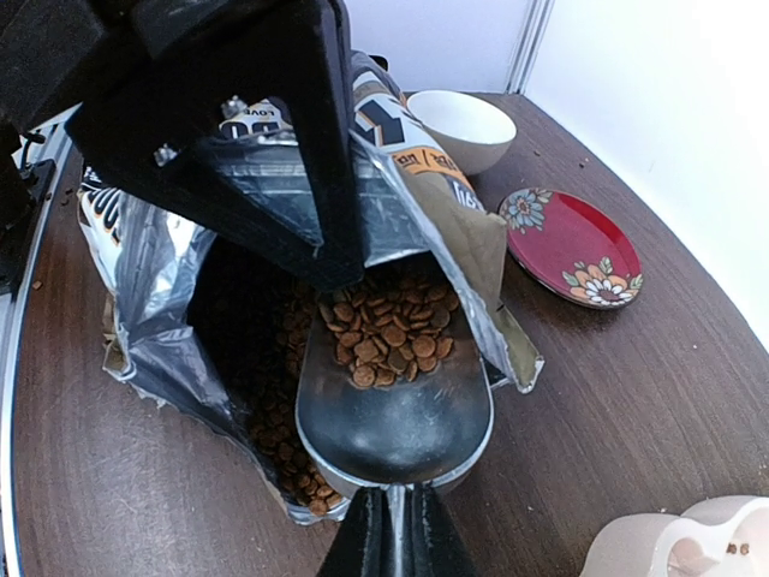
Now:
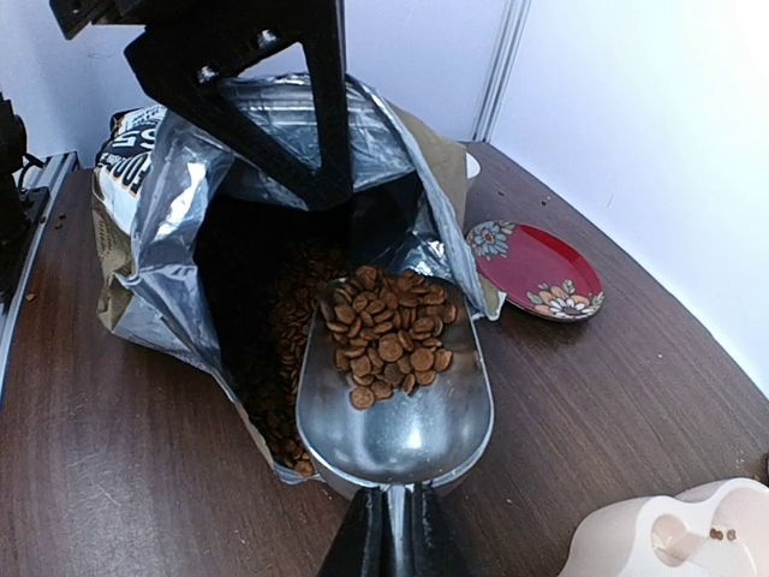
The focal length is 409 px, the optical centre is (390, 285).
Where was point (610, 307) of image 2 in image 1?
[649, 289]
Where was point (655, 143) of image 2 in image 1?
[703, 112]
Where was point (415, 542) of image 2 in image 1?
on the gripper
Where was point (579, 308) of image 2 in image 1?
[616, 291]
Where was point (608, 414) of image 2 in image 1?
[638, 412]
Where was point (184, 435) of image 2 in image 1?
[198, 437]
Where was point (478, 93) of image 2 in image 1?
[513, 42]
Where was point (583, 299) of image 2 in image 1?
[620, 281]
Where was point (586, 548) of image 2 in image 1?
[602, 563]
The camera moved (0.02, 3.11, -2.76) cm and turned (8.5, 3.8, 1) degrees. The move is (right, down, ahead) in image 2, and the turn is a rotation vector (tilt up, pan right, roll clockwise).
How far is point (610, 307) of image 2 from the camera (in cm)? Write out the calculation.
Same point in image 1: (649, 289)
Lens distortion: too large to triangulate
Depth ≈ 40.4 cm
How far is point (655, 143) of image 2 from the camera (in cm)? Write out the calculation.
Same point in image 1: (703, 112)
Lens distortion: too large to triangulate
Depth ≈ 46.3 cm
